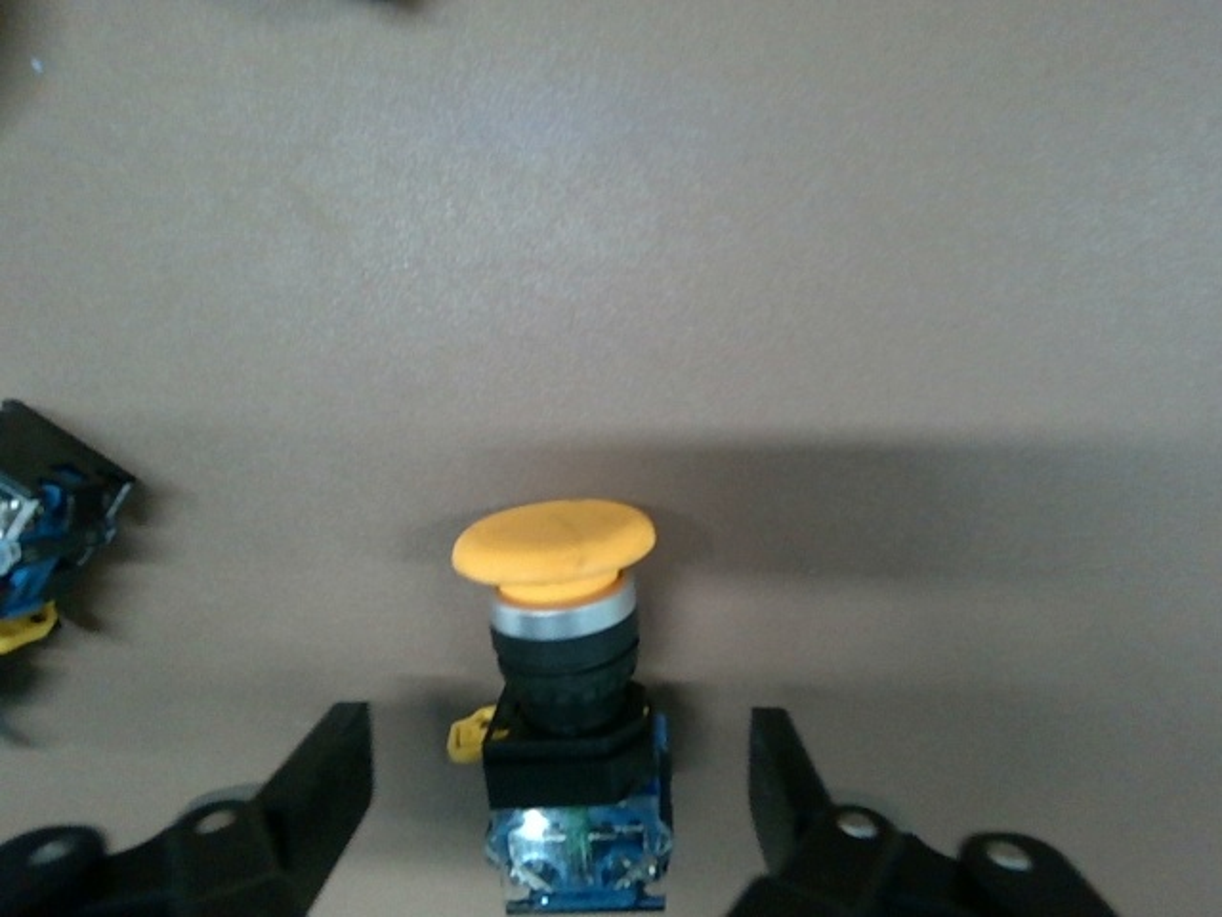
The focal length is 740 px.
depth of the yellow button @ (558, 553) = 0.134 meters
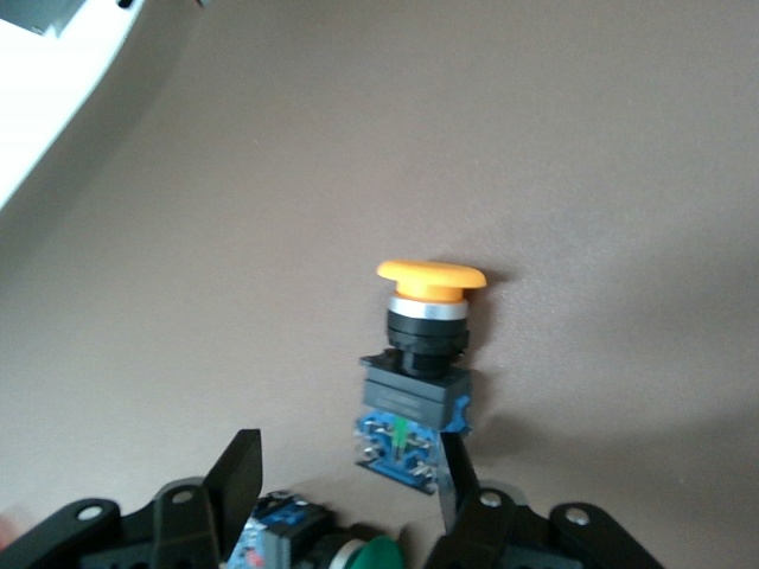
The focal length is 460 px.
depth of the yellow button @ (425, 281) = 0.170 meters
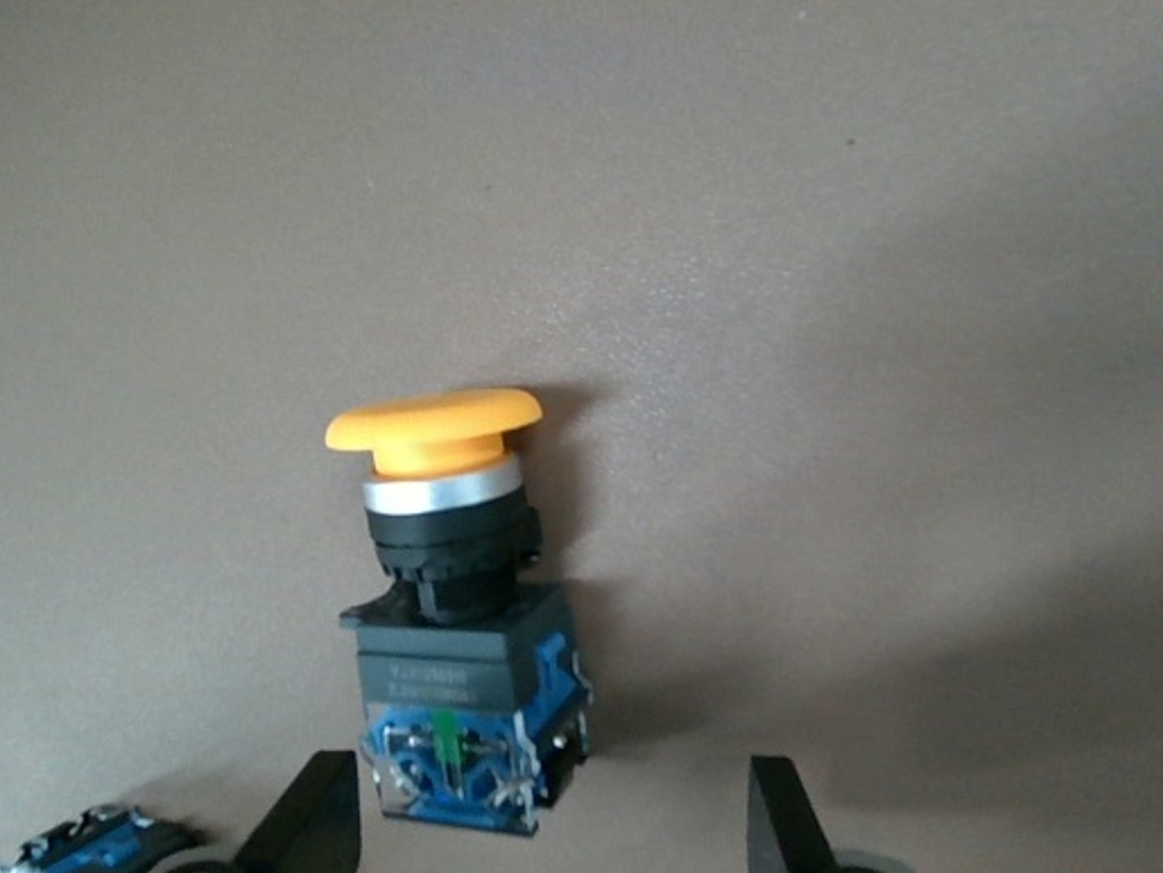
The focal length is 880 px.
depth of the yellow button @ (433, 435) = 0.152 meters
